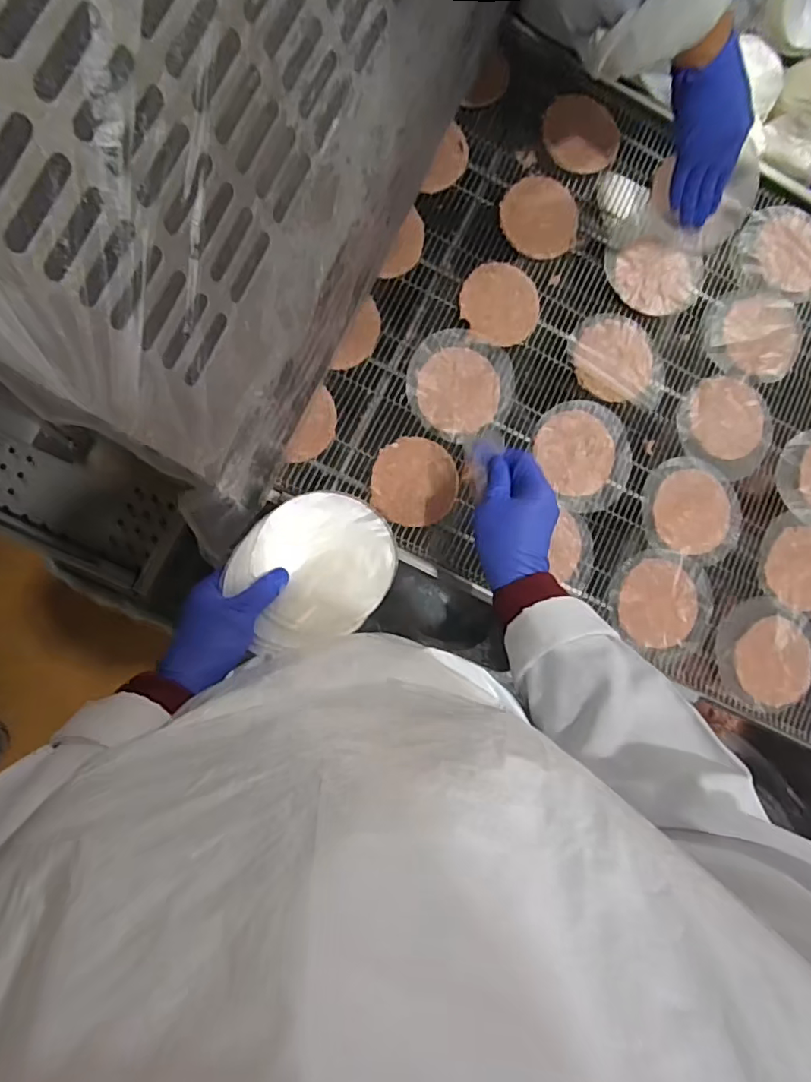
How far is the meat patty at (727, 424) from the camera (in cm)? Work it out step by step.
Edges: (727, 377), (727, 461)
Actual size ≈ 9.7 cm
Size in the image = 461 - 377 = 84 px
Focal length ≈ 560 px
Distance from the camera = focal length * actual size / size in the image = 560 * 9.7 / 84 = 64.7 cm
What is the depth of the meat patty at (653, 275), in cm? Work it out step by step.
Edges: (606, 275), (703, 275)
Actual size ≈ 11.2 cm
Size in the image = 703 - 606 = 97 px
Distance from the camera = focal length * actual size / size in the image = 560 * 11.2 / 97 = 64.7 cm
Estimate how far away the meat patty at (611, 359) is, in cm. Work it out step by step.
Edges: (610, 316), (610, 404)
Actual size ≈ 9.9 cm
Size in the image = 404 - 316 = 88 px
Distance from the camera = focal length * actual size / size in the image = 560 * 9.9 / 88 = 63.0 cm
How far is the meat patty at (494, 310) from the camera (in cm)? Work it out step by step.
Edges: (499, 262), (499, 348)
Actual size ≈ 9.5 cm
Size in the image = 348 - 262 = 86 px
Distance from the camera = focal length * actual size / size in the image = 560 * 9.5 / 86 = 61.9 cm
